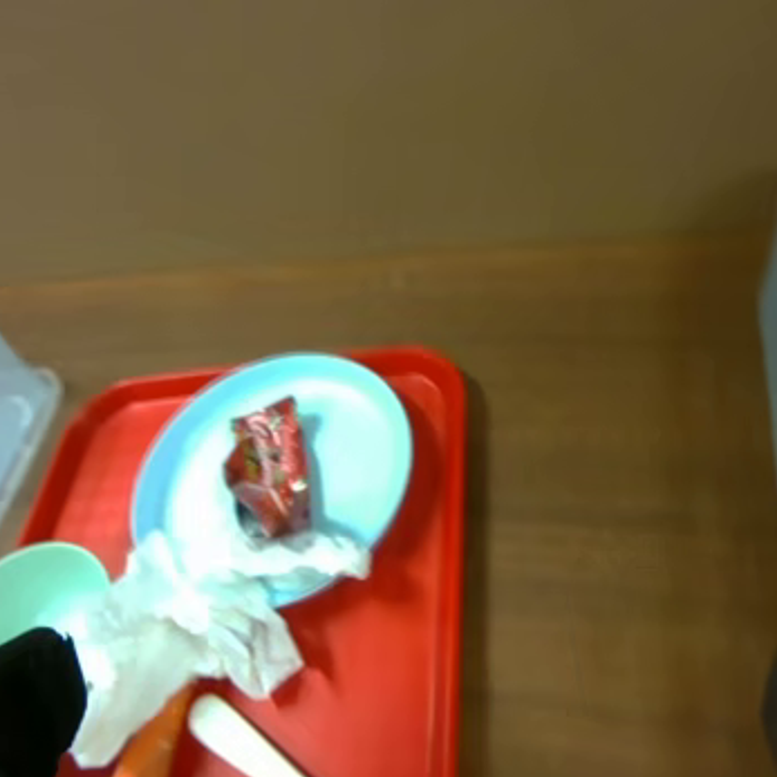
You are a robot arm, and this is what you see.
the pale blue plate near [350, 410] lateral offset from jaws (centimetres; use signs: + is right) ... -4.6
approach-axis distance from fingertips to the white spoon (centimetres) ... 19.5
lateral gap from the fingertips to the white spoon (centimetres; use signs: + is right) ... -10.0
fingertip plane to the pale blue plate (centimetres) ... 36.0
measured depth of the pale green bowl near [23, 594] (centimetres) ... 42.9
